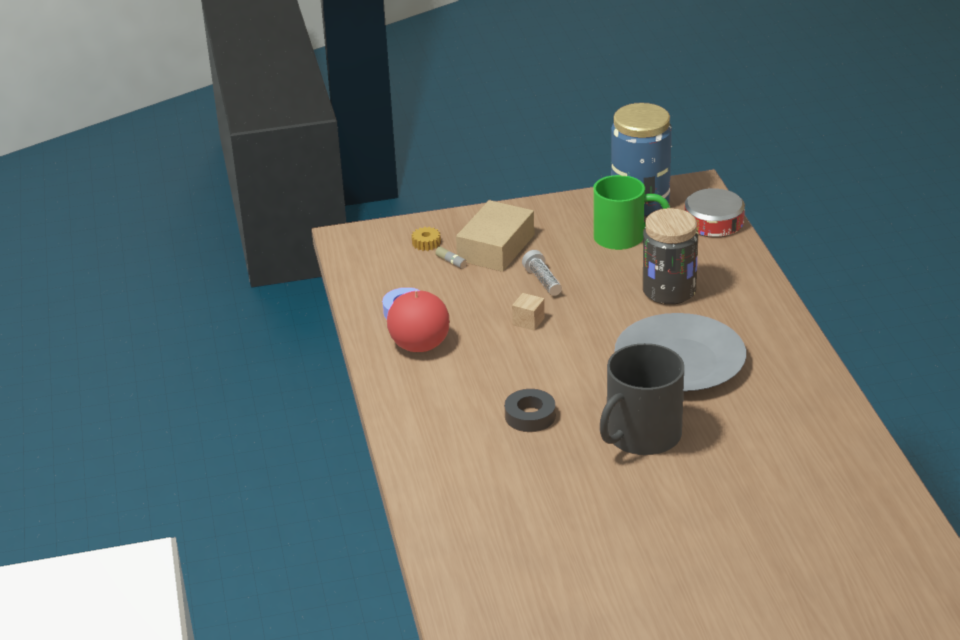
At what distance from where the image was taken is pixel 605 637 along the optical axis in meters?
1.856

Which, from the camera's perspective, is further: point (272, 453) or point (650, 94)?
point (650, 94)

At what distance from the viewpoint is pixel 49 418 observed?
3.681 meters

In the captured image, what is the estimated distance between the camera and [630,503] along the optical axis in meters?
2.029

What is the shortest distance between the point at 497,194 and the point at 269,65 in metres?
0.663

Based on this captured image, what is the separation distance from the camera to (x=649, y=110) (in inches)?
98.30

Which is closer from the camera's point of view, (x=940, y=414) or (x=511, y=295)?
(x=511, y=295)

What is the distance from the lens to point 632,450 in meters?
2.099

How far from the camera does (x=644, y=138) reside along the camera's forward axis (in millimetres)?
2463

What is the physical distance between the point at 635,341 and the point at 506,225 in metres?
0.294

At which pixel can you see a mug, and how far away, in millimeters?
(643, 409), 2060 millimeters

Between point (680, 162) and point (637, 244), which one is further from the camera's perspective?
point (680, 162)

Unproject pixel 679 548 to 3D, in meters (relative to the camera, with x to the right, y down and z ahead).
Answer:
(0.224, 0.256, 1.964)

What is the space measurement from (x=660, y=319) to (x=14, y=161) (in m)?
2.739

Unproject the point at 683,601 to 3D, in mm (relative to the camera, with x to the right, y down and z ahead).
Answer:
(220, 305, 1896)

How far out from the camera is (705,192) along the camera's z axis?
8.269 ft

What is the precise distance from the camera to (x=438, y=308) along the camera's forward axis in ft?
7.392

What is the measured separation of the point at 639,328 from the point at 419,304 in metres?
0.290

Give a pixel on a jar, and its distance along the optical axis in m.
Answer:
[670, 256], 2.303 m
